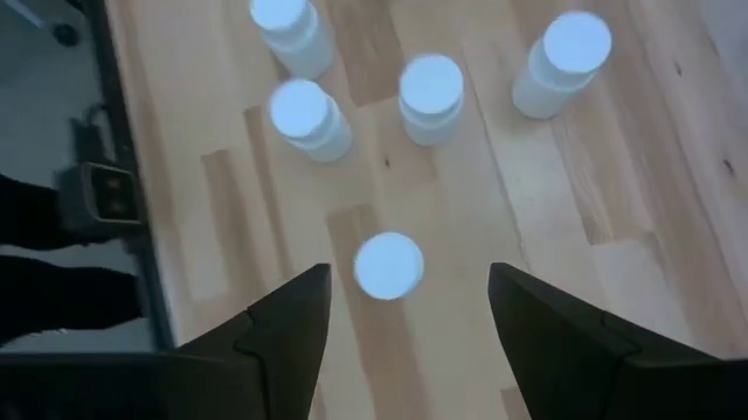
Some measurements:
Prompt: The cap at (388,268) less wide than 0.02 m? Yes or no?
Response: No

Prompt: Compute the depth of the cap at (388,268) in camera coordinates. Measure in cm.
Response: 20.9 cm

